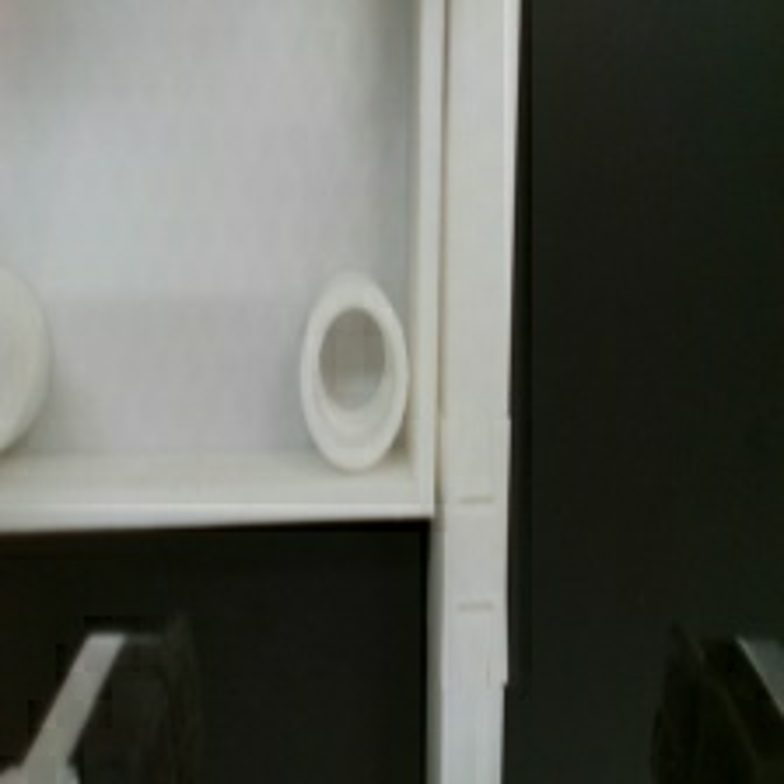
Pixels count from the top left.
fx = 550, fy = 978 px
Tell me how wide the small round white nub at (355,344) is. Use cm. 3.2 centimeters
